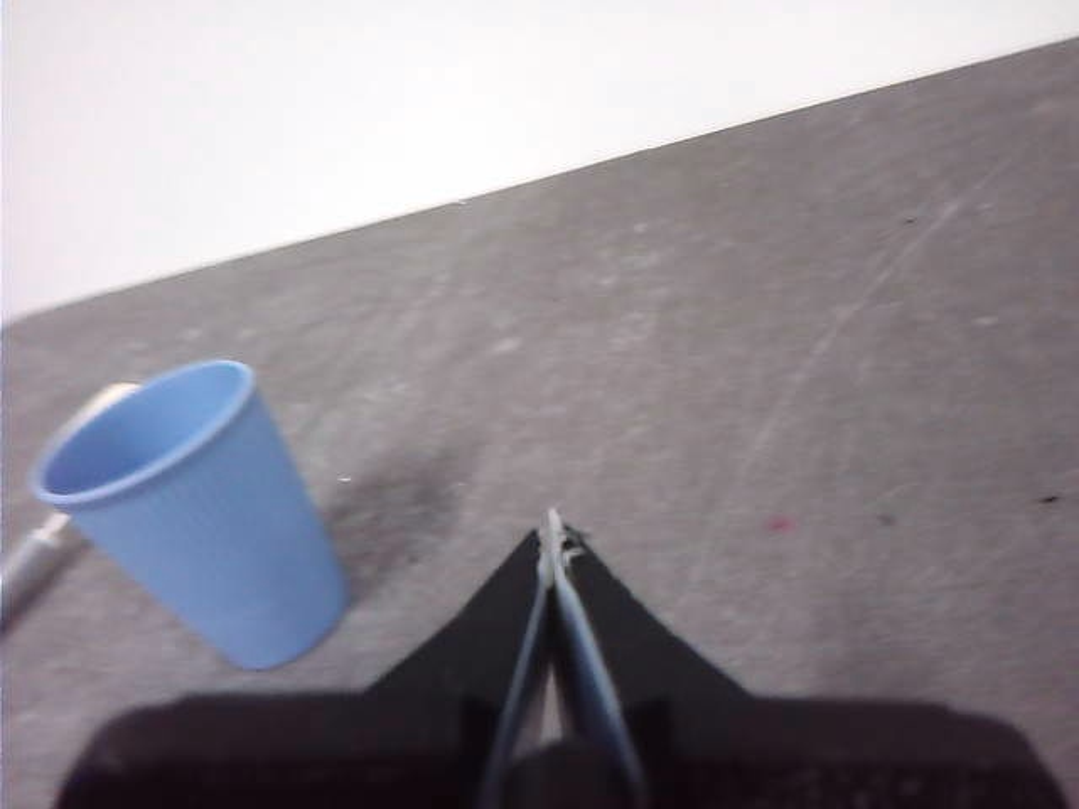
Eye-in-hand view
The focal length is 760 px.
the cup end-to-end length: 12 cm
